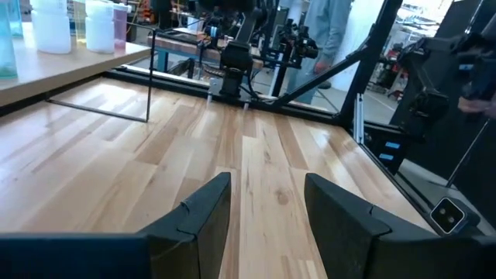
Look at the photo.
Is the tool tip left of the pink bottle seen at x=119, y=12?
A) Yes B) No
B)
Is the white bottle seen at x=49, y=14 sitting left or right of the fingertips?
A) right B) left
B)
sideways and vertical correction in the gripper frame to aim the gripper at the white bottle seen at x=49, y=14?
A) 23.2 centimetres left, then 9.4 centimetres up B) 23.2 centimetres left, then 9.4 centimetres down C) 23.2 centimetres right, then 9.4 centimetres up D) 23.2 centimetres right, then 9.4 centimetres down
A)
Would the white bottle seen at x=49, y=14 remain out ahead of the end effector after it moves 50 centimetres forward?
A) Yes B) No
B)
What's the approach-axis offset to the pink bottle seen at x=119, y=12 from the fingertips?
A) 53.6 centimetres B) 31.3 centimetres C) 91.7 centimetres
B)
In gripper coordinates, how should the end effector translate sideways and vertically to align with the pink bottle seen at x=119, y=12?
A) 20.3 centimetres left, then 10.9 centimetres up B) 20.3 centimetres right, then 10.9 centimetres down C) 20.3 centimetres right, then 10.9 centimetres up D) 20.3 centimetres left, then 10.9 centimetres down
A)
